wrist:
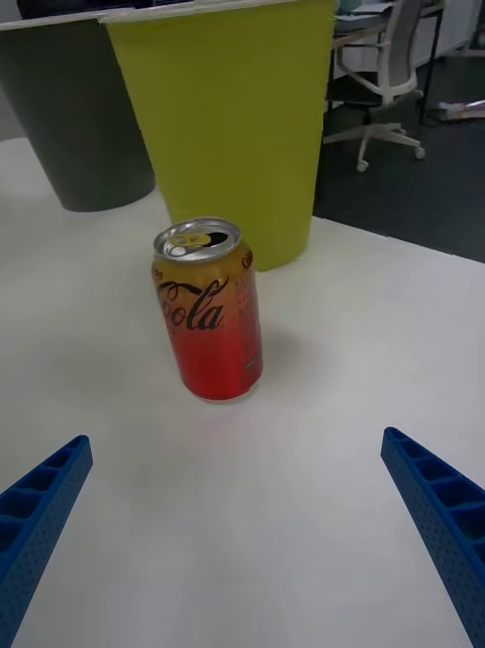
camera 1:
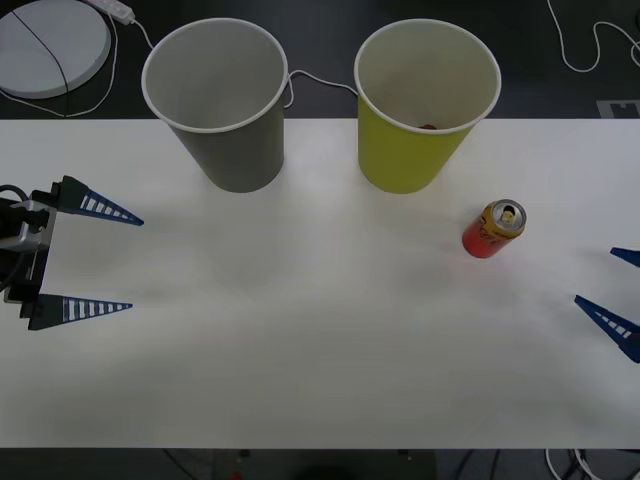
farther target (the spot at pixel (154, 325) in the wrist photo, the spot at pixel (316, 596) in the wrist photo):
spot at pixel (154, 325) in the wrist photo
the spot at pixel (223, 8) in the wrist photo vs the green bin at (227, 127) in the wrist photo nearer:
spot at pixel (223, 8) in the wrist photo
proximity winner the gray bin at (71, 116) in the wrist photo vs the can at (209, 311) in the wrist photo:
can
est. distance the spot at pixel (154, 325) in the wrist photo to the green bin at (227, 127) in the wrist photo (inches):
7.5
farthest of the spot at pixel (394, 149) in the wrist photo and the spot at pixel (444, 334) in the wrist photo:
spot at pixel (394, 149) in the wrist photo
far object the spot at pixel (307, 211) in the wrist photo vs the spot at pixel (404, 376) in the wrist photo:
spot at pixel (307, 211) in the wrist photo
